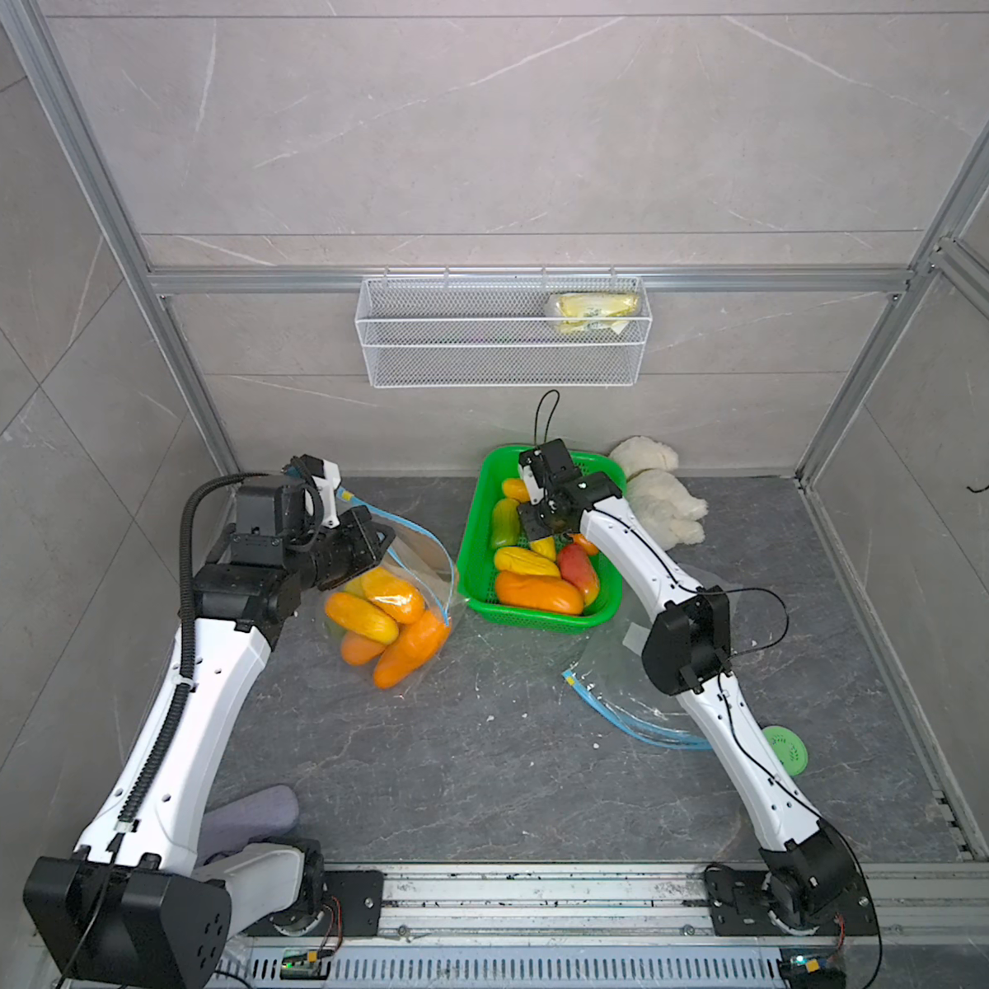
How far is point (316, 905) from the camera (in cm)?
68.1
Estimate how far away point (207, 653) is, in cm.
47.4
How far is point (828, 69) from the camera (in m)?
0.750
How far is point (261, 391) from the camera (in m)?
1.114
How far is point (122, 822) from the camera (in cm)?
39.9
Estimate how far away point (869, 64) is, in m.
0.747
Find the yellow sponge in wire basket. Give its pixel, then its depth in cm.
(574, 311), 86.9 cm
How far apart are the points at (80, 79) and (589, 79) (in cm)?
63.5
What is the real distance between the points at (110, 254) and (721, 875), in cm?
120.3
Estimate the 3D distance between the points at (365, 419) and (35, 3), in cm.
67.7
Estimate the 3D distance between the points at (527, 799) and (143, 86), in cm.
105.8
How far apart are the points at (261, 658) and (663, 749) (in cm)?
61.6
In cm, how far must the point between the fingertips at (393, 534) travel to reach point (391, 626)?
18.6
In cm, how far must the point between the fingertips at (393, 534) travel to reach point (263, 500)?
23.0
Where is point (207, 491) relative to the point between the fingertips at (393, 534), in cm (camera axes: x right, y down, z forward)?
-15.7, -4.4, -16.4
